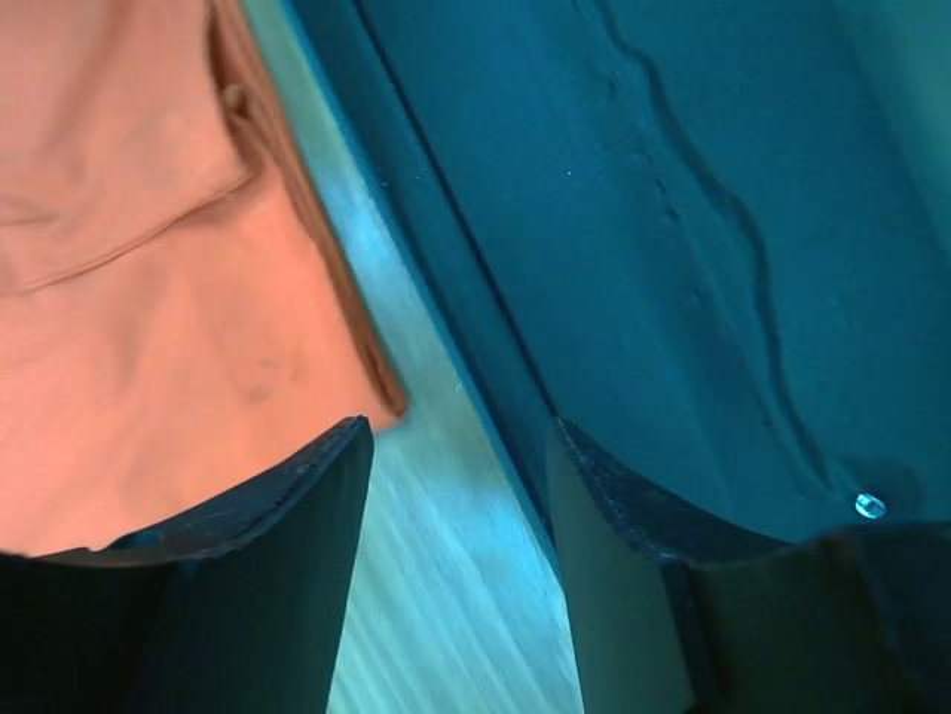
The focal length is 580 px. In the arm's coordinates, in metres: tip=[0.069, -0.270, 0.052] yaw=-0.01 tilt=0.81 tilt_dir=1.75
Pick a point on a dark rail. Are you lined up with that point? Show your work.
Dark rail: at (669, 223)
Where the gripper would land, going straight down: (486, 402)
Gap right in the image ≈ 0.056 m
Gap up in the image ≈ 0.056 m
Image right, in the arm's axes = (cos(yaw), sin(yaw)) = (cos(-0.01), sin(-0.01)) = (1.000, -0.010)
Image up, in the arm's axes = (-sin(yaw), cos(yaw)) = (0.010, 1.000)
Move = gap right * image right + gap up * image up = 0.056 * (1.000, -0.010) + 0.056 * (0.010, 1.000) = (0.057, 0.055) m
Goal = tip + move = (0.069, -0.270) + (0.057, 0.055) = (0.126, -0.215) m
Length of the move = sqrt(0.057^2 + 0.055^2) = 0.079 m
Lined up (within 0.02 m)? 0.079 >= 0.02, so no
